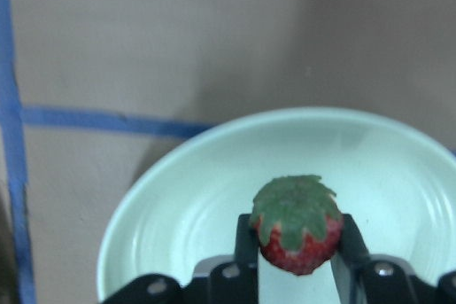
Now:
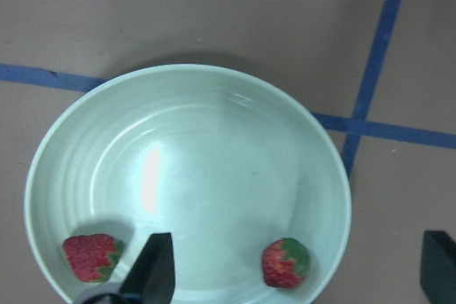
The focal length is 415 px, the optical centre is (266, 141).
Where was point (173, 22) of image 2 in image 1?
[277, 48]
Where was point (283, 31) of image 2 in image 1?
[418, 53]
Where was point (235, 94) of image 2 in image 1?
[358, 138]
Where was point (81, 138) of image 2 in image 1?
[164, 198]
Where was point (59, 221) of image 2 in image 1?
hidden
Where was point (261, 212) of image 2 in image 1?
hidden
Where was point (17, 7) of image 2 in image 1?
[74, 36]
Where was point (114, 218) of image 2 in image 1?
hidden
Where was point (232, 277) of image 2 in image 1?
out of view
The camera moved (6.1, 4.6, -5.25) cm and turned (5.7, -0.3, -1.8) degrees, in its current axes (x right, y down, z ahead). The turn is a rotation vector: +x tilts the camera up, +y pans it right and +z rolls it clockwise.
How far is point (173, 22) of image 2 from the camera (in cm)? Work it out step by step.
Match in image 1: (277, 48)
Lens distortion: small
Without the rotation = (277, 48) rotated by (-5.7, 0.3, 1.8) degrees = (281, 91)
Parallax in x = 281 - 173 = 108 px
Pixels from centre = 281 - 266 = 15 px
Depth = (focal length * move right - pixels from centre * move ahead) / parallax = (415 * 6.1 - 15 * (-5.25)) / 108 = (2531.5 - (-78.75)) / 108 = 2610.25 / 108 = 24.2 cm
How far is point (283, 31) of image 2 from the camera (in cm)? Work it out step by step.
Match in image 1: (418, 53)
Lens distortion: small
Without the rotation = (418, 53) rotated by (-5.7, 0.3, 1.8) degrees = (420, 100)
Parallax in x = 420 - 283 = 137 px
Pixels from centre = 420 - 266 = 154 px
Depth = (focal length * move right - pixels from centre * move ahead) / parallax = (415 * 6.1 - 154 * (-5.25)) / 137 = (2531.5 - (-808.5)) / 137 = 3340 / 137 = 24.4 cm
